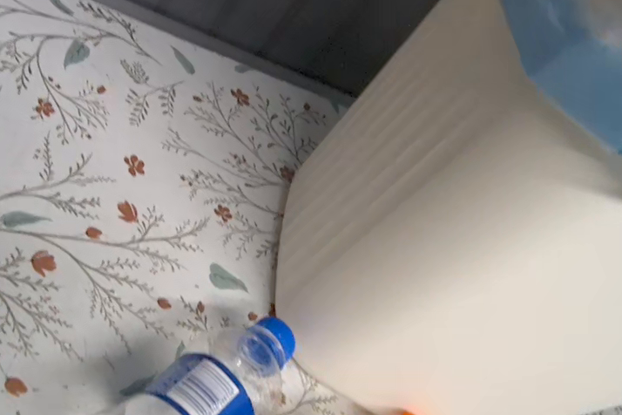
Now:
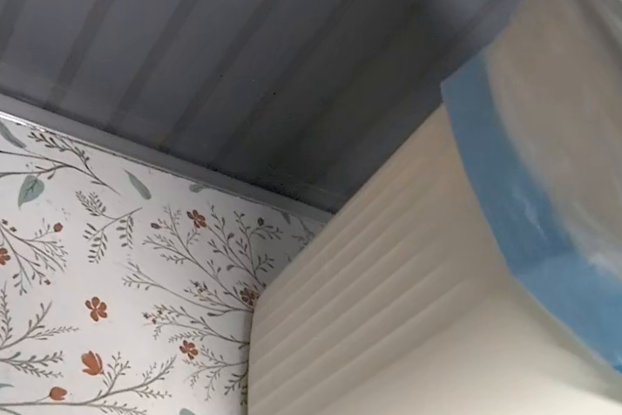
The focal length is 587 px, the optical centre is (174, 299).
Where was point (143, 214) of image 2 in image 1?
[186, 87]
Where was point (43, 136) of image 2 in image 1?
[91, 6]
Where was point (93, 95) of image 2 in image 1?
out of view
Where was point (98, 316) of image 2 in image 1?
[136, 172]
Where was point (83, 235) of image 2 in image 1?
[125, 99]
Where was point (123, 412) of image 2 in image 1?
[155, 258]
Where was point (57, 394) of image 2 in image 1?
[92, 233]
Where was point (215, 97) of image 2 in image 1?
out of view
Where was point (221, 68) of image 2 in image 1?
out of view
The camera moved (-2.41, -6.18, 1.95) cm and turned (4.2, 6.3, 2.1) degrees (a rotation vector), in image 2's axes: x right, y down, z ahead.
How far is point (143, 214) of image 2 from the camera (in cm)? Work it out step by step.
In image 1: (186, 87)
Lens distortion: small, but non-square pixels can throw off triangulation
Estimated depth ≈ 46.5 cm
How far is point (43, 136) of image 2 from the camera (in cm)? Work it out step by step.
In image 1: (91, 6)
Lens distortion: small, but non-square pixels can throw off triangulation
Estimated depth ≈ 44.6 cm
